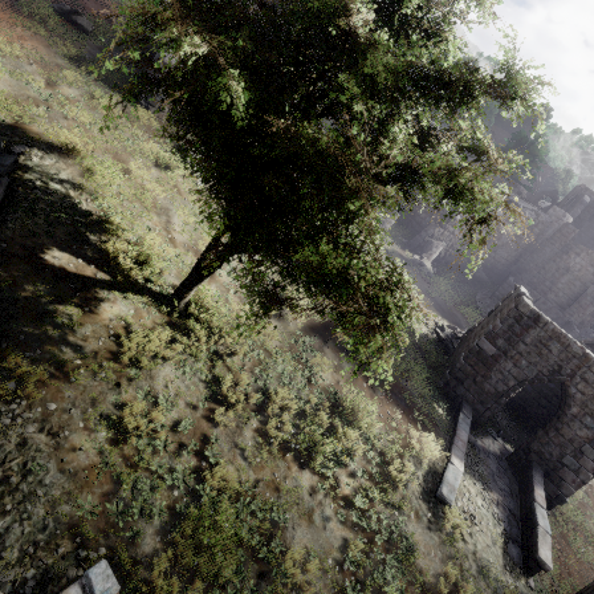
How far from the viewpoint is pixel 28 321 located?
8685 millimetres

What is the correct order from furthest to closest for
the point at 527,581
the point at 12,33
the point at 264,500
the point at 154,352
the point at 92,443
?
the point at 12,33 > the point at 527,581 > the point at 154,352 > the point at 264,500 > the point at 92,443

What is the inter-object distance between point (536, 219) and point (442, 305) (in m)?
12.0

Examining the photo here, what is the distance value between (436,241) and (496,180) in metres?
13.5

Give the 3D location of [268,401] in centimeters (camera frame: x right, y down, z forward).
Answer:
(-72, 264, 1154)

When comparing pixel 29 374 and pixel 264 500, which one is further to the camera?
pixel 264 500

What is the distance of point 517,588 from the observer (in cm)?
1190

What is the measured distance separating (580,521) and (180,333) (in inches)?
699

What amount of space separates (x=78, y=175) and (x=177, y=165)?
15.5 ft

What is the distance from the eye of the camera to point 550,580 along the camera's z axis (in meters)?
14.1

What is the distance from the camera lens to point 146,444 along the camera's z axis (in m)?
8.70

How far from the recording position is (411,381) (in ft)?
50.4

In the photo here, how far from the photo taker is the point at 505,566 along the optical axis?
12.1 metres

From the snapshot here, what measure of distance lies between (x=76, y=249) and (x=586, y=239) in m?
53.6

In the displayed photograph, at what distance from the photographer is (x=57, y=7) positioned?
18.0 metres

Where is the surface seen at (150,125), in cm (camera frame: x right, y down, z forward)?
(-615, -731, 1749)

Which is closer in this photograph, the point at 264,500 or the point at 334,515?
the point at 264,500

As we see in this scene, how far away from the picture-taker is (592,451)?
50.9 ft

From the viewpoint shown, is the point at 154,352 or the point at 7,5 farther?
the point at 7,5

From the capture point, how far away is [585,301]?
31839mm

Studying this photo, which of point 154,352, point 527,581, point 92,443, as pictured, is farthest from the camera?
point 527,581

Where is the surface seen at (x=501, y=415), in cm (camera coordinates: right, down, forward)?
(981, 552, 2051)

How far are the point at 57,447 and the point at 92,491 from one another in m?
0.93
